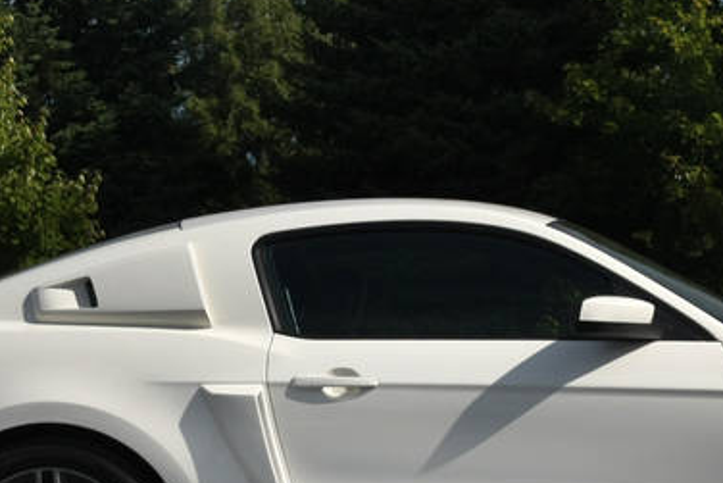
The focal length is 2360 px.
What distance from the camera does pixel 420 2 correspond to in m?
42.0

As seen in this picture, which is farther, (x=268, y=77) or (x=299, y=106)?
(x=268, y=77)

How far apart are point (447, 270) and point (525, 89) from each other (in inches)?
1348

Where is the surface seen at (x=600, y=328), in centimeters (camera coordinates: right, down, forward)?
(78, 28, 766)

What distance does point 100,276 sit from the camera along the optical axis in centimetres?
811

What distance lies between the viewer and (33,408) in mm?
7843

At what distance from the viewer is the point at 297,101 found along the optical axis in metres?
43.6

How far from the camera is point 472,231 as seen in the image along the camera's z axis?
316 inches

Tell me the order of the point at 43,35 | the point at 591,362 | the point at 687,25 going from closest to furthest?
1. the point at 591,362
2. the point at 687,25
3. the point at 43,35

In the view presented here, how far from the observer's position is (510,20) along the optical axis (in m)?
41.5

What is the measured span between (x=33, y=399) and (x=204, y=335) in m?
0.60

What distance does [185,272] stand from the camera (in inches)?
317

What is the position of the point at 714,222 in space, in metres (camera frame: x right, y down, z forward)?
(6.55, -0.36, 43.54)

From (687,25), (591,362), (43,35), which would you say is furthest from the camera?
(43,35)

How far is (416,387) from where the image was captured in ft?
25.5

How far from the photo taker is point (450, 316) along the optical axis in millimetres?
7879

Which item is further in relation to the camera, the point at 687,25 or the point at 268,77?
the point at 268,77

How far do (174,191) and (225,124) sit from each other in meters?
11.4

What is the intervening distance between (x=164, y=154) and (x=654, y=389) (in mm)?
47804

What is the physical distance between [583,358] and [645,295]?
0.35 metres

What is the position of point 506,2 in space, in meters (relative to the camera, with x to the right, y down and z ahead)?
(2.61, -4.28, 42.36)

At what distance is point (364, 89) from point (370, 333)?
34.2 metres
